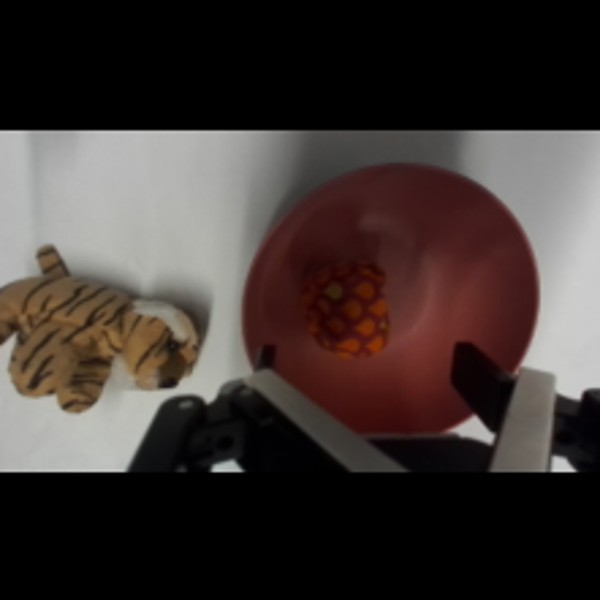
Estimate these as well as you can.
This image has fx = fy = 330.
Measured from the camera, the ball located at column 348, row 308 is 0.20 meters away.
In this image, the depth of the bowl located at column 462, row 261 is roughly 0.22 meters.
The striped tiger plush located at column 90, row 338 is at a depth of 0.20 meters.
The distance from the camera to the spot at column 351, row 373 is 0.25 meters.
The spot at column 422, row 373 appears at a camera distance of 0.24 meters.
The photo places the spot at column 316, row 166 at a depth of 0.22 meters.
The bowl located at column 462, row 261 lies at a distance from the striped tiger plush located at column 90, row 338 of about 0.24 meters.
